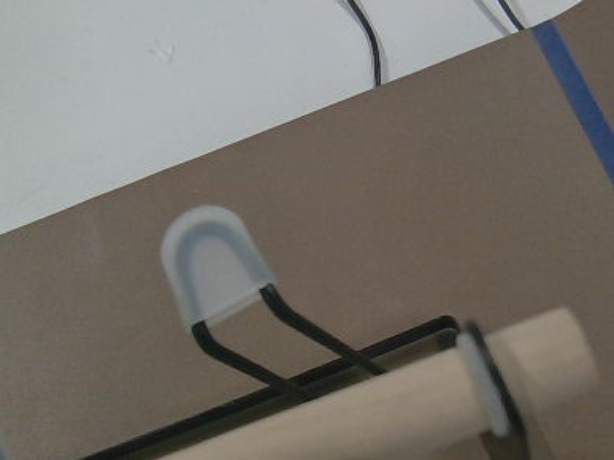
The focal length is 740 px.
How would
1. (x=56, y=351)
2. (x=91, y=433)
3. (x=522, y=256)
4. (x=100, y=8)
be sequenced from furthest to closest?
(x=100, y=8) > (x=56, y=351) > (x=91, y=433) > (x=522, y=256)

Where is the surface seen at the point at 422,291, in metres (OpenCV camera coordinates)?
(0.049, 0.026, 0.306)

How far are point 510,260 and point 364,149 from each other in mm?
87

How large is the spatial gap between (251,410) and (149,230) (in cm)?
10.5

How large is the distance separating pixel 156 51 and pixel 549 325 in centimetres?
47.6

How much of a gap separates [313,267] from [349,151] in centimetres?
5.8

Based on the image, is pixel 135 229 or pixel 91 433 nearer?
pixel 91 433

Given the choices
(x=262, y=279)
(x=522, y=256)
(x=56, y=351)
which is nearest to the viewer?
(x=262, y=279)

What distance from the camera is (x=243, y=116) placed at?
1.634ft

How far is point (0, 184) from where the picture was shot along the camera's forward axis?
1.737ft

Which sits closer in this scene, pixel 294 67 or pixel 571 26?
pixel 571 26

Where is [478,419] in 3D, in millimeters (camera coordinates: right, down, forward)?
(26, 29, 108)

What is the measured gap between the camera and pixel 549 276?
29.2 centimetres

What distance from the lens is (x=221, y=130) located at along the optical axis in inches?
19.61

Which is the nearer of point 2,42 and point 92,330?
point 92,330

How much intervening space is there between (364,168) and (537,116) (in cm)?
8.0

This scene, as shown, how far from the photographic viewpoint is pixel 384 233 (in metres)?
0.321

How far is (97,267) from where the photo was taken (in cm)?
35.7

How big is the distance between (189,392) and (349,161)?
0.413 feet

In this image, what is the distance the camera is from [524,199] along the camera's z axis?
30.9 centimetres

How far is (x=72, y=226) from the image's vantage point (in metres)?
0.371

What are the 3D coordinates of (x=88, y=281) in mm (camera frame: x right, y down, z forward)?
(-103, 25, 355)

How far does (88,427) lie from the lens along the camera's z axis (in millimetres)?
325
